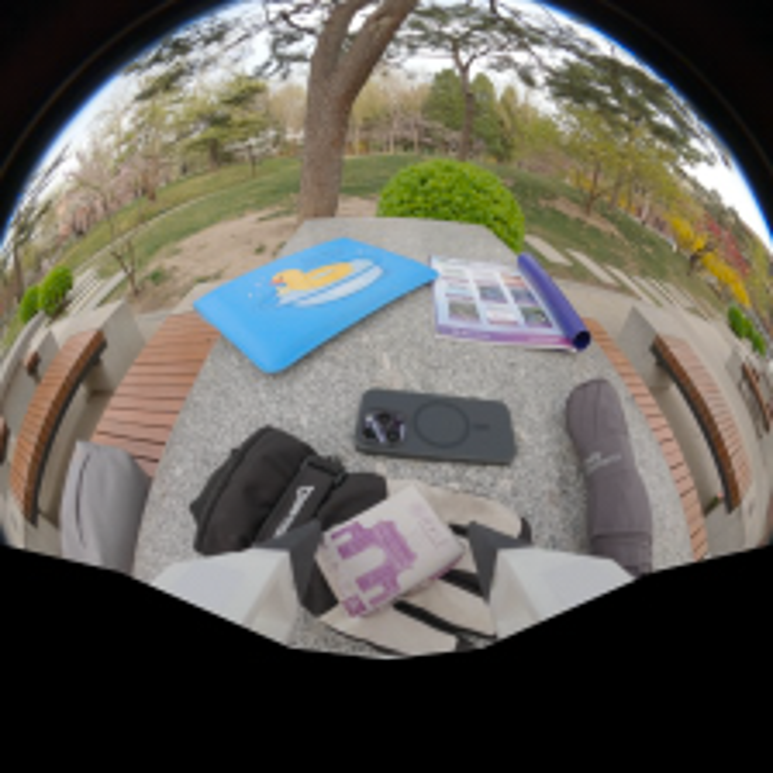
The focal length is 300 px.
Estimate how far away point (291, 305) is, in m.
0.372
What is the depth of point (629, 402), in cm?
31.2
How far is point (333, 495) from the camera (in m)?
0.191
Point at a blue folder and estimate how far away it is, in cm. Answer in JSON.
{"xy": [277, 312], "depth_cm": 36.1}
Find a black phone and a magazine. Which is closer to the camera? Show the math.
Black phone: pixel (412, 426), depth ≈ 26.7 cm
Magazine: pixel (519, 305), depth ≈ 44.3 cm
Comparison: 26.7 < 44.3
Answer: black phone
